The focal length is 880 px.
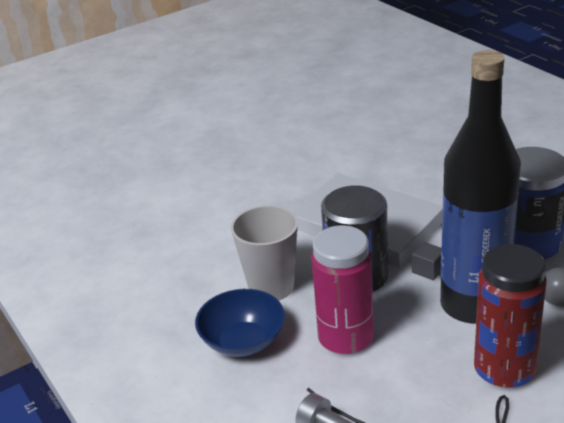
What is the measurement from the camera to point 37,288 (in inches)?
42.31

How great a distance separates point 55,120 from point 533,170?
0.800m

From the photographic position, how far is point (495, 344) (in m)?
0.847

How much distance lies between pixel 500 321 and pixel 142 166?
0.644 metres

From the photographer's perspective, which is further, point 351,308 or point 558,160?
point 558,160

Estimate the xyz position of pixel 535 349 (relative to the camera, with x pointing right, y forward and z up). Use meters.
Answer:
(0.248, 0.856, -0.135)

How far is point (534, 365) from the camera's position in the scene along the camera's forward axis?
0.870 metres

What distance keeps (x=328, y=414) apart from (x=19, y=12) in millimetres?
1083

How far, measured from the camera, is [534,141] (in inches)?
49.63

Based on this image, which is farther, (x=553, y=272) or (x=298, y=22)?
(x=298, y=22)

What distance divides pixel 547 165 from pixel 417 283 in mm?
199

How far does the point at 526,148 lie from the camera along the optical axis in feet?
3.371

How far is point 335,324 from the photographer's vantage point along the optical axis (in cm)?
90.9

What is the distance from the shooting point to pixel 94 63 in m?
1.608

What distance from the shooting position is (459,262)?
36.29 inches

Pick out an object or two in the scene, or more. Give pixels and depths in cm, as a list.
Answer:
- cup [268, 258]: 97.1 cm
- block [426, 261]: 101.4 cm
- jar [541, 201]: 98.2 cm

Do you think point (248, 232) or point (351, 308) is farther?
point (248, 232)

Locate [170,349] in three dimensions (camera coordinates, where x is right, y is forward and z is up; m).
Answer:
(-0.123, 0.967, -0.152)
